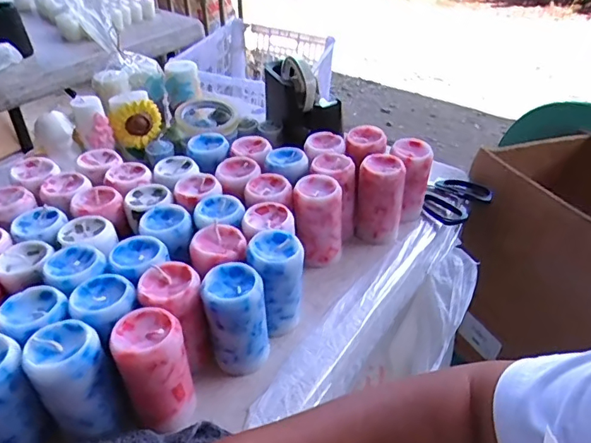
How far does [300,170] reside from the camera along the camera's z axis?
56.6 cm

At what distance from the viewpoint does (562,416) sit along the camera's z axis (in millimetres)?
271

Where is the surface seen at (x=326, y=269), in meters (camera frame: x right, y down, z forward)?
(0.035, 0.055, 0.561)

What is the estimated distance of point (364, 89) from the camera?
2.86m

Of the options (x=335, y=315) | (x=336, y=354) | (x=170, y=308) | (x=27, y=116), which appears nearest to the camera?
(x=170, y=308)

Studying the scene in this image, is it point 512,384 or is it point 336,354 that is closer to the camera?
point 512,384

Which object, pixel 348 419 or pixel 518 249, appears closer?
pixel 348 419

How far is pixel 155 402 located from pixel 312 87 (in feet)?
1.57

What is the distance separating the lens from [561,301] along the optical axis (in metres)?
0.64

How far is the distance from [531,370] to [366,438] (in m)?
0.12

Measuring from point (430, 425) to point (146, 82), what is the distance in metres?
0.64

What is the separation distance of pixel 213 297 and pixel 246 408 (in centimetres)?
10.4

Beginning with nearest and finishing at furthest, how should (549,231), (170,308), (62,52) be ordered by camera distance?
(170,308) < (549,231) < (62,52)

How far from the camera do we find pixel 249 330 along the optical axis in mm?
418

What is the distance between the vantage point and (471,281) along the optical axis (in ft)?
1.98

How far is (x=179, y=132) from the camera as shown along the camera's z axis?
0.74 meters

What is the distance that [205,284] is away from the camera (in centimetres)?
41.5

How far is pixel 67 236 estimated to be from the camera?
47.8 cm

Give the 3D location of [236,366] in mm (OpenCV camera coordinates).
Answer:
(-52, 127, 439)

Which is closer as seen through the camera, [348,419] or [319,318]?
[348,419]

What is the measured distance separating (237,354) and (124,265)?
0.409 feet

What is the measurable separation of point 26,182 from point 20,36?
0.74 metres

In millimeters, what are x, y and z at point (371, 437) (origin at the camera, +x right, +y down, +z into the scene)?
(52, 146, 333)
